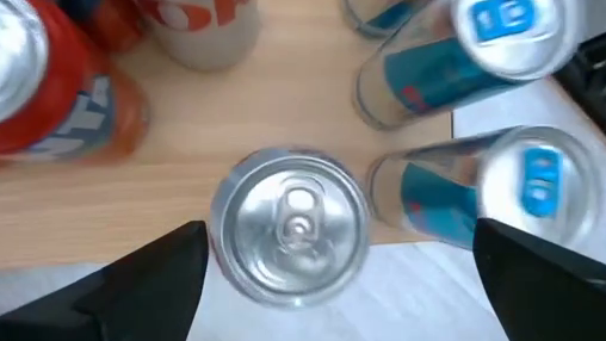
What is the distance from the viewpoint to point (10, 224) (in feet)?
0.781

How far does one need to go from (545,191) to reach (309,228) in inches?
3.65

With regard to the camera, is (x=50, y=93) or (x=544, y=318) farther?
(x=50, y=93)

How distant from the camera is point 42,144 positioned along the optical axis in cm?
14.8

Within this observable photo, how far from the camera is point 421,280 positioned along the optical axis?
0.321m

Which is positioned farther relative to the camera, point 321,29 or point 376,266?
point 376,266

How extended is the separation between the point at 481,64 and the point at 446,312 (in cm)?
24.6

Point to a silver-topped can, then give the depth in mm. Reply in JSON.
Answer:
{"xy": [295, 224], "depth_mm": 128}

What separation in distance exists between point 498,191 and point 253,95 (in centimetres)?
17.0

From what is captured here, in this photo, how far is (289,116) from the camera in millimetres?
266

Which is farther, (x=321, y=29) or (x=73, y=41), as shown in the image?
(x=321, y=29)

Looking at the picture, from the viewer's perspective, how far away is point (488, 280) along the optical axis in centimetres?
9.9

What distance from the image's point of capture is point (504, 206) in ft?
0.472

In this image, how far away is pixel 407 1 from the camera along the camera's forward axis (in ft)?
0.712

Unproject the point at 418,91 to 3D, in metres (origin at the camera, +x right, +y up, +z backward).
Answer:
(0.056, 0.039, -0.190)

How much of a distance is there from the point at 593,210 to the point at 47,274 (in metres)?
0.333

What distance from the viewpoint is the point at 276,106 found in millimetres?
265

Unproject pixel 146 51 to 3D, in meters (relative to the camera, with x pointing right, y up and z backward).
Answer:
(-0.101, 0.077, -0.252)
